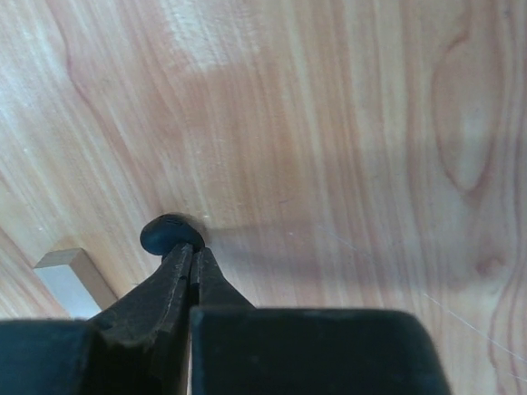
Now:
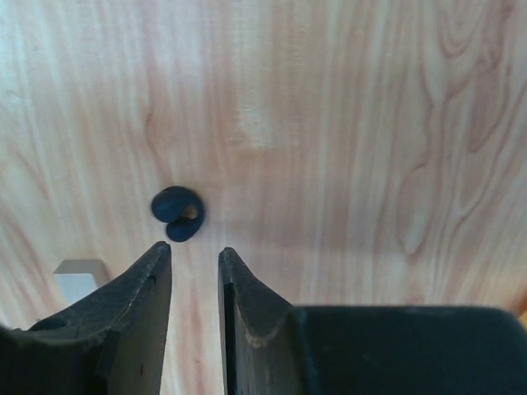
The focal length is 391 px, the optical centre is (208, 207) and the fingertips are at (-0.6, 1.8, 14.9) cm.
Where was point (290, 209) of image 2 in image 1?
[277, 162]
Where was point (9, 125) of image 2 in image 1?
out of view
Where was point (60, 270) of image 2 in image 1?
[40, 264]
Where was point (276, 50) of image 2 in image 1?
out of view
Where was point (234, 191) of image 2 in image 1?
[196, 135]
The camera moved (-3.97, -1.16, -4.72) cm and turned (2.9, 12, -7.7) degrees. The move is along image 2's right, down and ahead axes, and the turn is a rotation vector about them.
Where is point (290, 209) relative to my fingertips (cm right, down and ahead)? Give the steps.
Match in image 1: (277, 162)
Lens distortion: small
With the camera's turn undone = (277, 162) rotated by (-2.9, -12, 7.7) degrees = (198, 187)
Parallax in x = 198 - 290 = -92 px
Pixels from centre = 198 - 208 = -10 px
Depth = (focal length * move right - pixels from centre * move ahead) / parallax = (391 * (-3.97) - (-10) * (-4.72)) / (-92) = (-1552.27 - 47.2) / (-92) = -1599.47 / (-92) = 17.4 cm
Right of the camera = (x - centre x) * depth / focal length = (290 - 208) * 17.4 / 391 = 3.6 cm
Down from the camera = (y - centre y) * depth / focal length = (209 - 207) * 17.4 / 391 = 0.1 cm
Offset = (right, down, depth) - fingertips = (3.6, 0.1, 17.4) - (-0.6, 1.8, 14.9) = (4.2, -1.7, 2.5) cm
Between the fingers? no
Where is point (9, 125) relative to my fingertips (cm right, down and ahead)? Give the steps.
Match in image 1: out of view, so can't triangulate
Depth ~ 17.9 cm
Right of the camera = (x - centre x) * depth / focal length = (9 - 208) * 17.9 / 391 = -9.1 cm
Down from the camera = (y - centre y) * depth / focal length = (125 - 207) * 17.9 / 391 = -3.8 cm
Offset = (right, down, depth) - fingertips = (-9.1, -3.8, 17.9) - (-0.6, 1.8, 14.9) = (-8.5, -5.6, 3.0) cm
Between the fingers? no
